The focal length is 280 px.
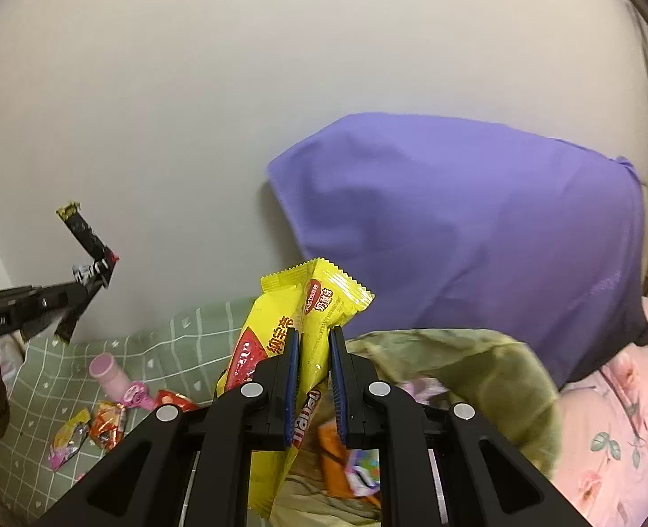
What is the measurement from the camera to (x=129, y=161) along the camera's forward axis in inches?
10.63

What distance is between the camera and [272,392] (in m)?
0.077

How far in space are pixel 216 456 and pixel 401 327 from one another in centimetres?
25.7

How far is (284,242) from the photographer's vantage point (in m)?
0.371

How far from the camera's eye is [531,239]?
271 mm

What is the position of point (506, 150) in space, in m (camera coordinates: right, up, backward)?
(0.245, 0.151, -0.288)

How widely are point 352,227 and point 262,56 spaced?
230 millimetres

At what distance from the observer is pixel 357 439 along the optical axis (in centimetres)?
6.4

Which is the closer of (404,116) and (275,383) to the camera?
(275,383)

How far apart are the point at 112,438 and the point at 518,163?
2.139 ft

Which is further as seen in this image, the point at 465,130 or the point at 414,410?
the point at 465,130

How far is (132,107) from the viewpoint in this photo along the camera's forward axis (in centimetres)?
23.8

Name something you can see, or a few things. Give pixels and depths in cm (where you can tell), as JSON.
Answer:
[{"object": "green checked bedspread", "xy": [44, 370]}, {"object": "yellow snack wrapper", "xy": [311, 307], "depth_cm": 12.0}, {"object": "open olive trash bag", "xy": [512, 361], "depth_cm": 17.7}]

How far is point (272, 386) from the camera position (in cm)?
8.1

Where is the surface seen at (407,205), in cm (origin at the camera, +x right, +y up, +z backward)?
(8.5, 5.8, -26.6)

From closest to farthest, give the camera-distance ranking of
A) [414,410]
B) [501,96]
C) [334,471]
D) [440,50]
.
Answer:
[414,410], [334,471], [440,50], [501,96]

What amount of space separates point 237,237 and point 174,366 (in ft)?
0.676

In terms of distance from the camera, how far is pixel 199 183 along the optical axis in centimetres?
30.9
